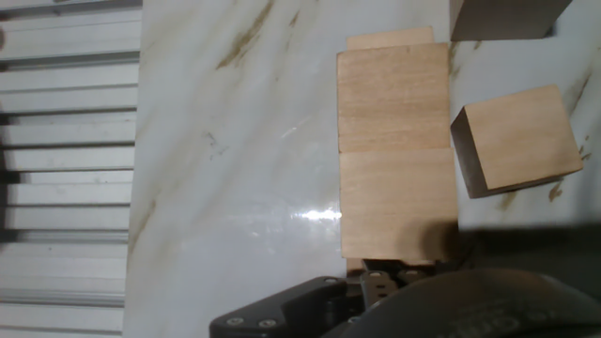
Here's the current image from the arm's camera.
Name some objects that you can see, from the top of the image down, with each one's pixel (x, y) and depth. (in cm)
wooden block: [470, 20]; 26.0 cm
wooden block: [423, 35]; 24.7 cm
wooden block: [393, 98]; 19.2 cm
wooden block: [523, 139]; 22.7 cm
wooden block: [395, 205]; 18.6 cm

